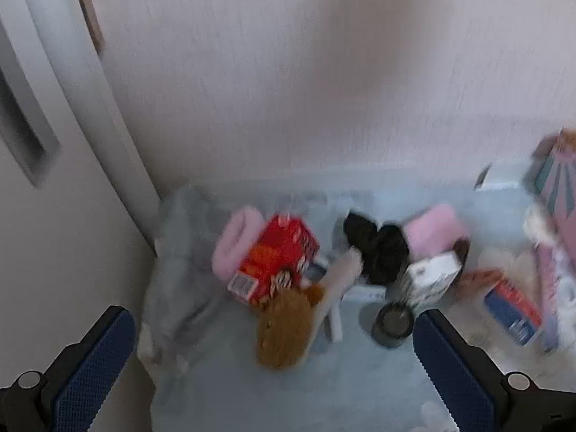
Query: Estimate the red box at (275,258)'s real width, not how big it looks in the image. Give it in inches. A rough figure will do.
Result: My estimate is 2 inches.
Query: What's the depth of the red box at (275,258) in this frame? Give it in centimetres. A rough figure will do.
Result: It's 30 centimetres away.
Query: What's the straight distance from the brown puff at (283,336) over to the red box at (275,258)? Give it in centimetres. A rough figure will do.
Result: 7 centimetres or so.
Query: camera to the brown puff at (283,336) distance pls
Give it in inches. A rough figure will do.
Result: It's roughly 11 inches from the lens.
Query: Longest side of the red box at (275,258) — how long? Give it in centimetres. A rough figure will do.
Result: Looks like 9 centimetres.
